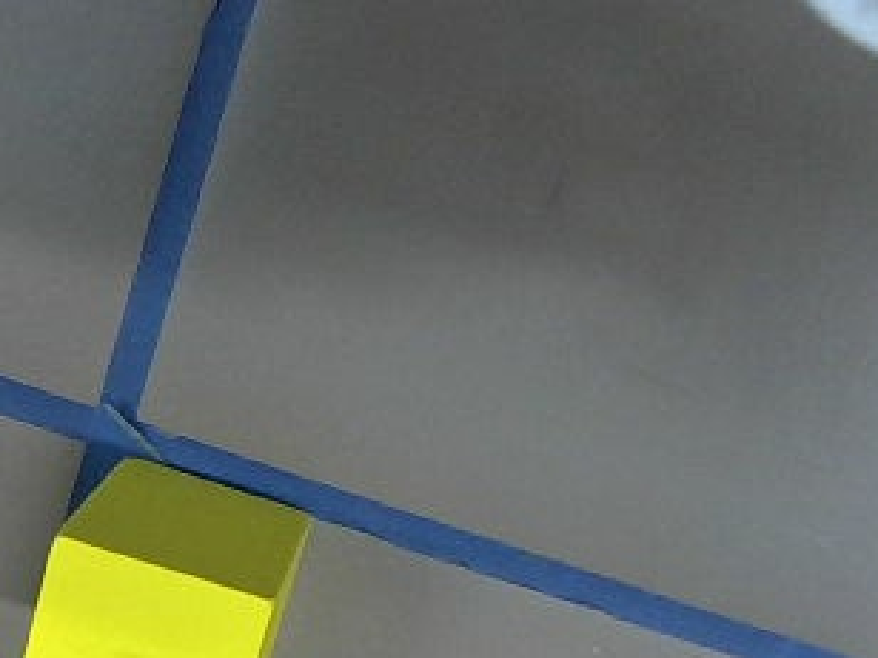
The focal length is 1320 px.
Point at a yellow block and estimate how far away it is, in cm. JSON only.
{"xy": [169, 573], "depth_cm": 28.6}
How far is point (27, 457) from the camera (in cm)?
33.0
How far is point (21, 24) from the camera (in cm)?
30.6
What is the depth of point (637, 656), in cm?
33.7
